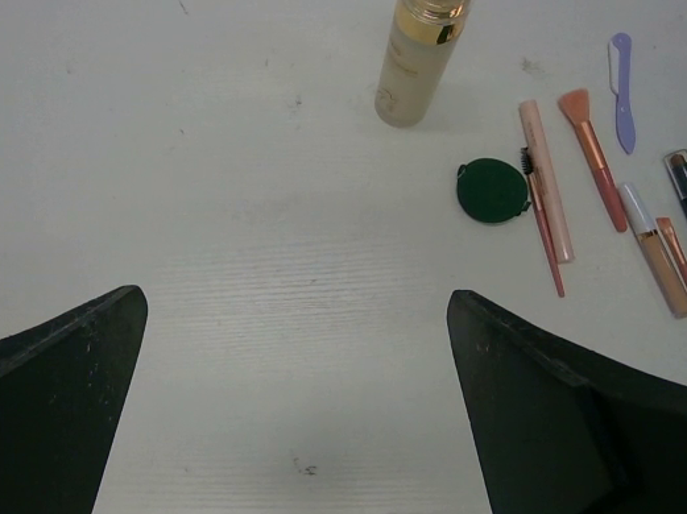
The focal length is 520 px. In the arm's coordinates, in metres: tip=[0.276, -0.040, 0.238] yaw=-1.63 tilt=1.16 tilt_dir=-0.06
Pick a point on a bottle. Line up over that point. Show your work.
Bottle: at (423, 41)
Going straight down, the gripper lands at: (303, 349)
Gap right in the image ~ 0.069 m
Gap up in the image ~ 0.168 m
Image right, in the arm's axes = (cos(yaw), sin(yaw)) = (cos(-1.63), sin(-1.63)) = (-0.059, -0.998)
Image up, in the arm's axes = (-sin(yaw), cos(yaw)) = (0.998, -0.059)
Move = gap right * image right + gap up * image up = 0.069 * (-0.059, -0.998) + 0.168 * (0.998, -0.059) = (0.164, -0.079) m
Target = tip + move = (0.276, -0.040) + (0.164, -0.079) = (0.440, -0.119) m
Distance to move = sqrt(0.164**2 + (-0.079)**2) = 0.182 m
Lined up before moving (within 0.02 m)? 0.182 >= 0.02, so no
